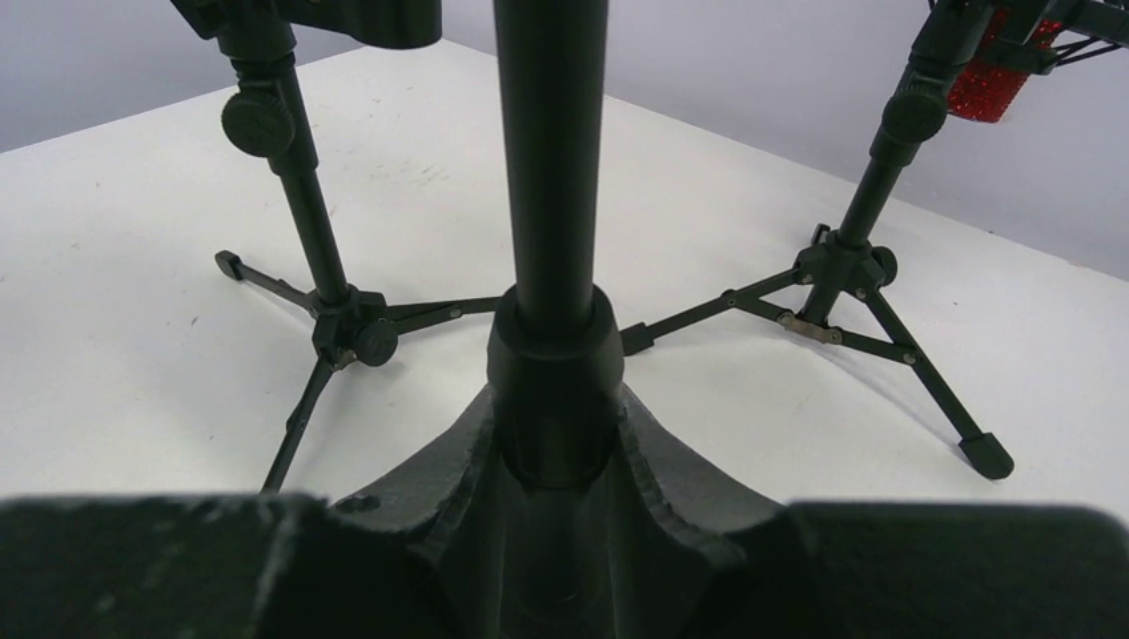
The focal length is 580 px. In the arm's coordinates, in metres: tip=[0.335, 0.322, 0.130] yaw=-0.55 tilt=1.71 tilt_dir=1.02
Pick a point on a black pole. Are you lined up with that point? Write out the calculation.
Black pole: pixel (549, 175)
Spot straight below the gripper: (556, 584)
Error right in the image ~ -0.002 m
Error up in the image ~ -0.033 m, after correcting for the viewing angle (in raw pixels, the point is above the landing spot)
Image right, in the arm's axes = (cos(yaw), sin(yaw)) = (cos(-0.55), sin(-0.55)) = (0.853, -0.523)
Image up, in the arm's axes = (-sin(yaw), cos(yaw)) = (0.523, 0.853)
Move = error right * image right + error up * image up = -0.002 * (0.853, -0.523) + (-0.033) * (0.523, 0.853) = (-0.019, -0.027) m
Goal = tip + move = (0.335, 0.322) + (-0.019, -0.027) = (0.316, 0.295) m
Distance to move = sqrt((-0.019)**2 + (-0.027)**2) = 0.033 m
Lined up (within 0.02 m)? 0.033 >= 0.02, so no
